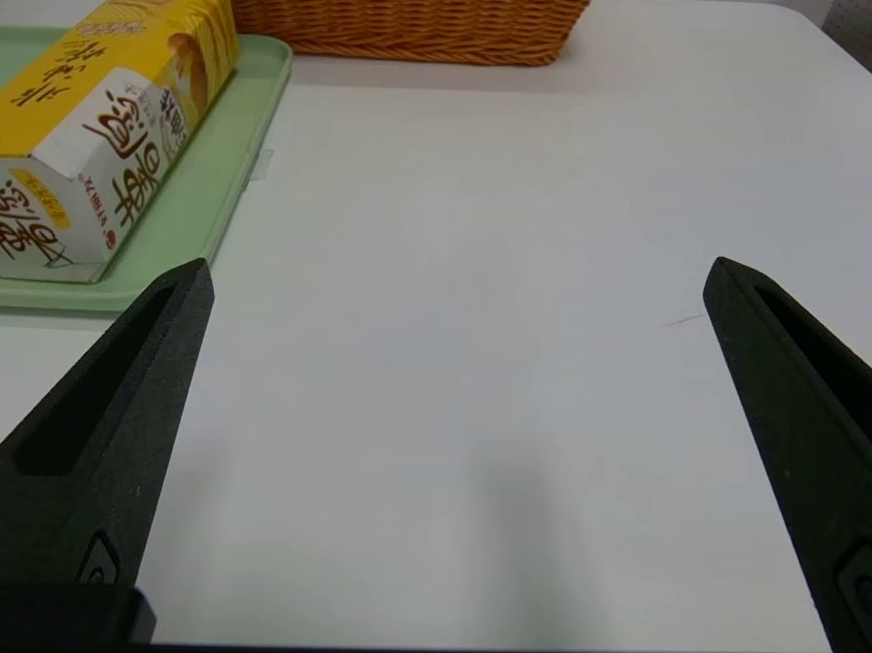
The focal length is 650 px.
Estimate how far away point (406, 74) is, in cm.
43.3
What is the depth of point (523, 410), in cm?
23.1
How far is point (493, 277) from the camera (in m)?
0.283
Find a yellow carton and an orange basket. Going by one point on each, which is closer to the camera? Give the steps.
Yellow carton: pixel (43, 174), depth ≈ 23.1 cm
Orange basket: pixel (424, 2), depth ≈ 40.7 cm
Depths: 23.1 < 40.7
Answer: yellow carton
